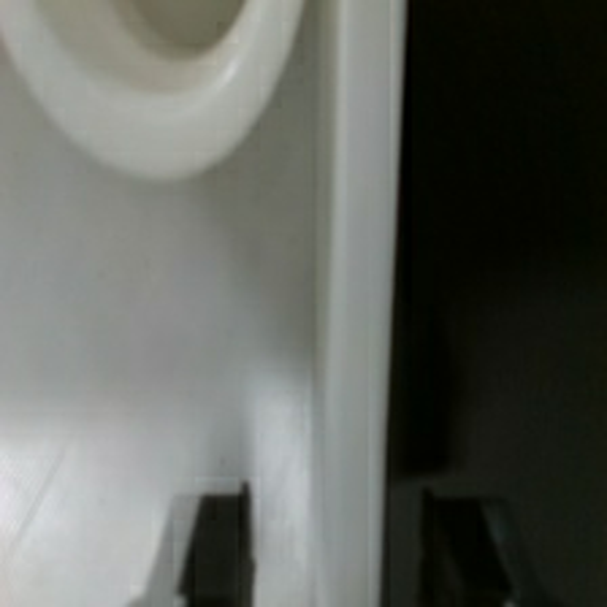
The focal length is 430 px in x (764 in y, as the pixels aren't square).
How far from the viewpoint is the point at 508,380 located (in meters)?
0.10

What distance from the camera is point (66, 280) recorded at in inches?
3.43

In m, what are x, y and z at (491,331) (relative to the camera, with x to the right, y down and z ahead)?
(0.042, 0.004, 0.098)

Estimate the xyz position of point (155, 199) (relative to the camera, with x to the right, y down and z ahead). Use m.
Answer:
(-0.030, -0.011, 0.086)

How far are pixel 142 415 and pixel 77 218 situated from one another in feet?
0.09

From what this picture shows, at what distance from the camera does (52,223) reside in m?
0.09

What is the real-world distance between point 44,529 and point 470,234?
0.10 metres

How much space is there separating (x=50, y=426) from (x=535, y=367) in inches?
4.28

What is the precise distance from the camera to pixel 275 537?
0.10 m

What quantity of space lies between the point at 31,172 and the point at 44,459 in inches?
1.39

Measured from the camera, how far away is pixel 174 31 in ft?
0.27

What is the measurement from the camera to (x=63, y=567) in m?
0.10

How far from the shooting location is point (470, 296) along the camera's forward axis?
95 mm

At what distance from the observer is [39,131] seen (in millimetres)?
82

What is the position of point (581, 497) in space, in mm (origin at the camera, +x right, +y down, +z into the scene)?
(69, 28, 108)

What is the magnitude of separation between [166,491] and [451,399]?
0.07 meters

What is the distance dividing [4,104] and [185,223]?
3.5 centimetres

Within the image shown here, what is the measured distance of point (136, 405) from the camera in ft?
0.31
